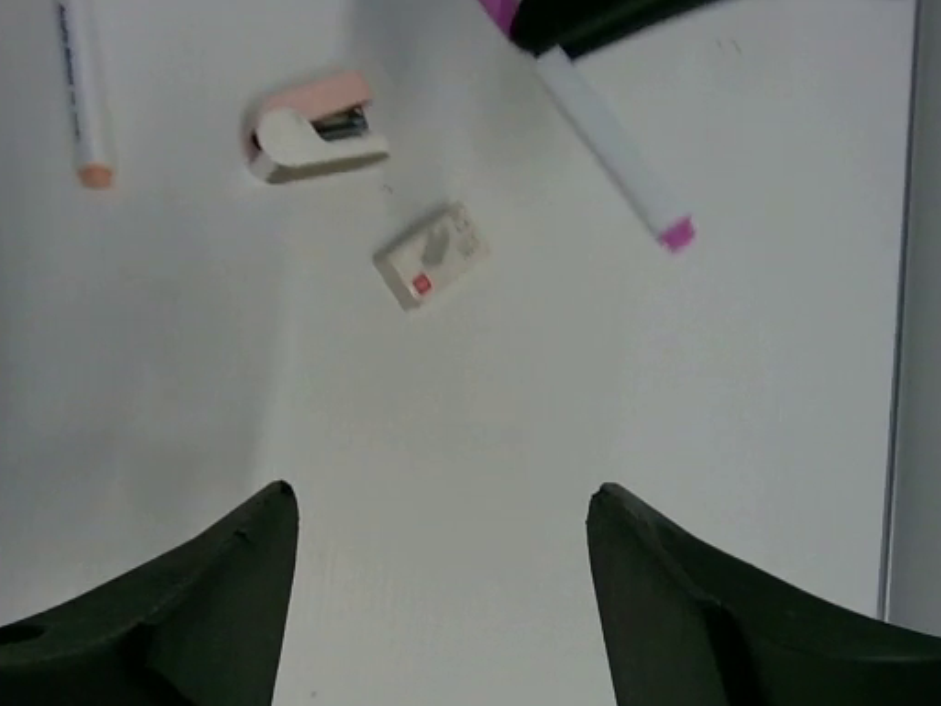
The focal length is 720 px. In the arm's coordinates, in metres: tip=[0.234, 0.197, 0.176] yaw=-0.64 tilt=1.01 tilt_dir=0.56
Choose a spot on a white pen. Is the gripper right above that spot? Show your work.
White pen: pixel (98, 143)
Where the gripper would land: (228, 473)
Offset right in the image ≈ -0.055 m
Offset up in the image ≈ 0.136 m
Image right, in the arm's axes = (cos(yaw), sin(yaw)) = (cos(-0.64), sin(-0.64)) = (0.802, -0.597)
Image up, in the arm's axes = (-sin(yaw), cos(yaw)) = (0.597, 0.802)
Move = offset right × image right + offset up × image up = -0.055 × (0.802, -0.597) + 0.136 × (0.597, 0.802) = (0.037, 0.142) m
Target = tip + move = (0.234, 0.197) + (0.037, 0.142) = (0.271, 0.339) m
Distance to move = √(0.037² + 0.142²) = 0.147 m
Lined up (within 0.02 m)? 0.147 ≥ 0.02, so no
